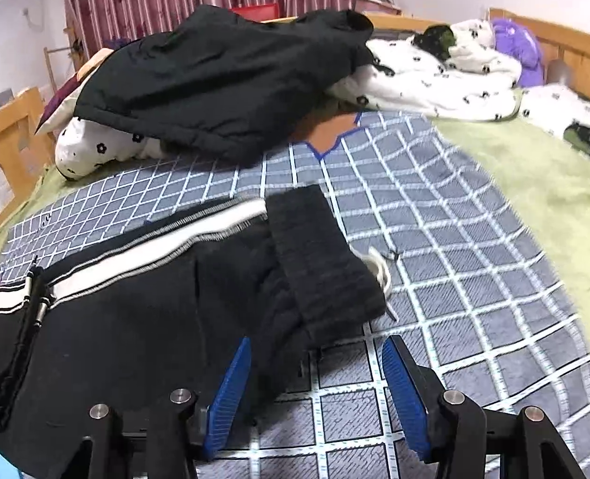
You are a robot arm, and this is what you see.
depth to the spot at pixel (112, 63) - 45.0 centimeters
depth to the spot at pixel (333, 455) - 13.5 centimeters
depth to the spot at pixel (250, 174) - 40.6 centimeters
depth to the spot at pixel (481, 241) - 24.5 centimeters
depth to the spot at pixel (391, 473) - 11.9 centimeters
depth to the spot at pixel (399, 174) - 36.0 centimeters
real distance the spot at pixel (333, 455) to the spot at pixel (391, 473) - 3.7 centimeters
